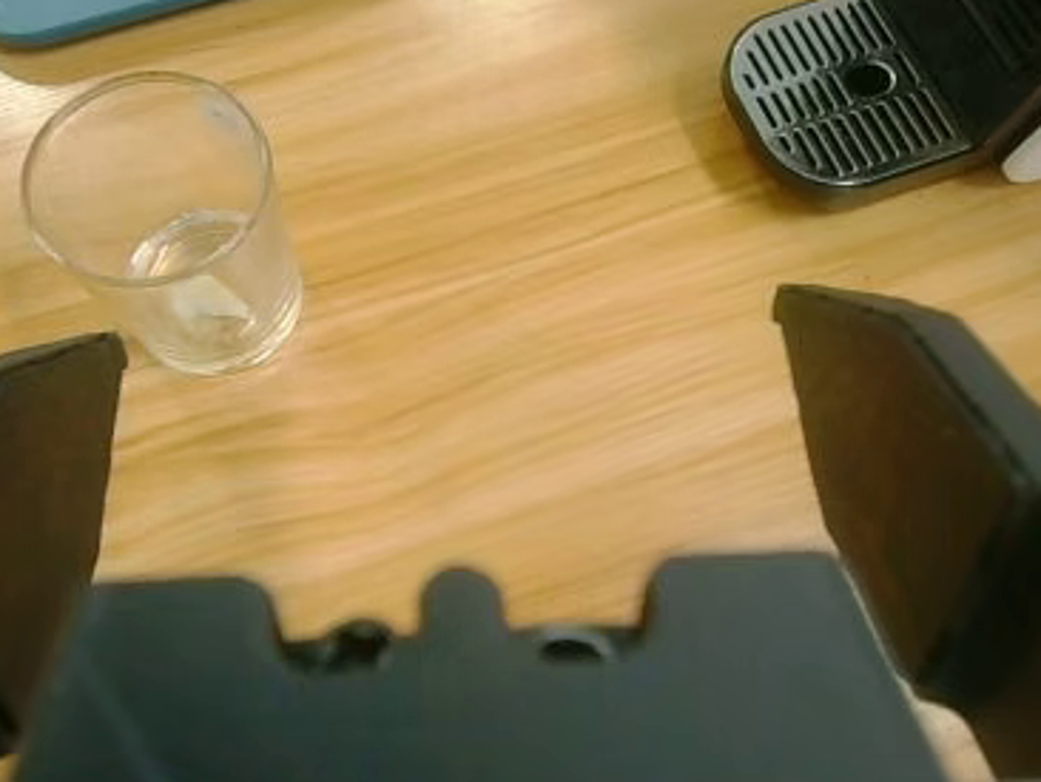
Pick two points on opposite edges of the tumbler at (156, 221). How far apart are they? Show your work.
Actual span ~ 10.1 cm
Endpoints: (123, 76), (192, 373)
Span in pixels = sqrt((192 - 123)**2 + (373 - 76)**2) = 305 px
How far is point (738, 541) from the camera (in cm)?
29.6
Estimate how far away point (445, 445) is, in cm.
30.6
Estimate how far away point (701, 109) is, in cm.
35.3
